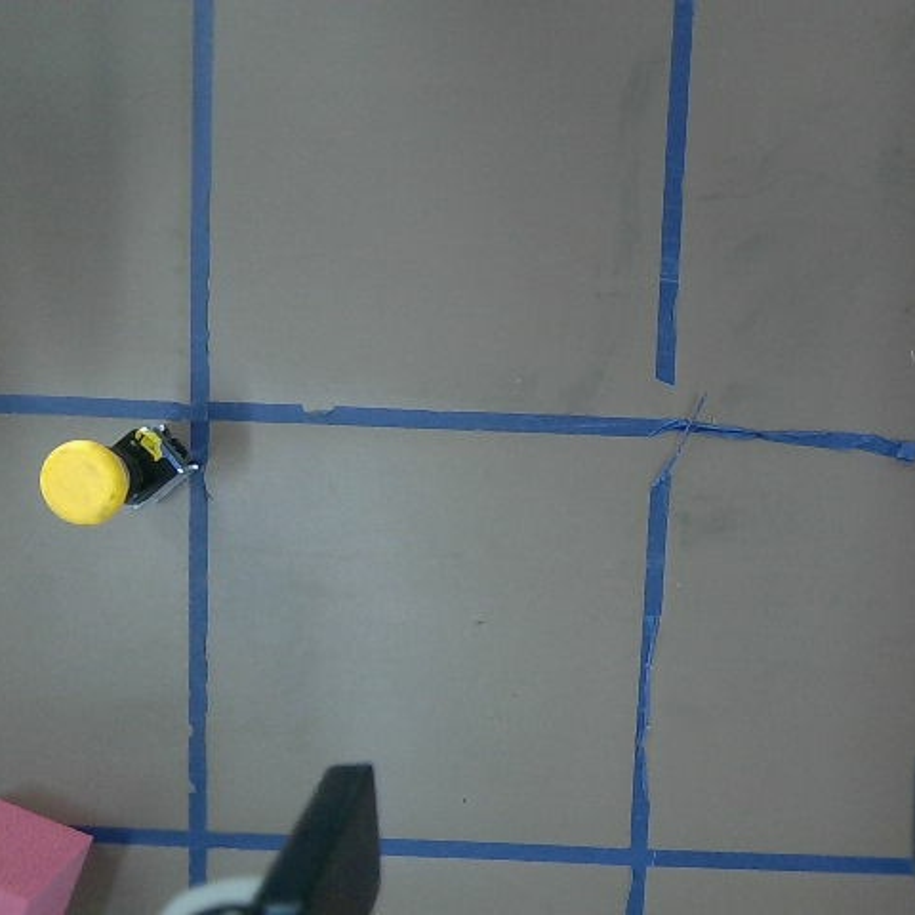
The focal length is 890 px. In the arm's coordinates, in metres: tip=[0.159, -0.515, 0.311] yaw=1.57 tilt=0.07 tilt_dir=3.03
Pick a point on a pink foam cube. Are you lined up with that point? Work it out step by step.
Pink foam cube: at (21, 858)
Going straight down, the gripper lands at: (598, 548)
Offset right in the picture ≈ -0.300 m
Offset up in the picture ≈ -0.148 m
Picture right, in the arm's axes = (cos(yaw), sin(yaw)) = (cos(1.57), sin(1.57)) = (0.001, 1.000)
Picture up, in the arm's axes = (-sin(yaw), cos(yaw)) = (-1.000, 0.001)
Move = offset right · picture right + offset up · picture up = -0.300 · (0.001, 1.000) + (-0.148) · (-1.000, 0.001) = (0.148, -0.300) m
Target = tip + move = (0.159, -0.515) + (0.148, -0.300) = (0.307, -0.815) m
Length of the move = √(0.148² + (-0.300)²) = 0.335 m
Lined up (within 0.02 m)? 0.335 ≥ 0.02, so no
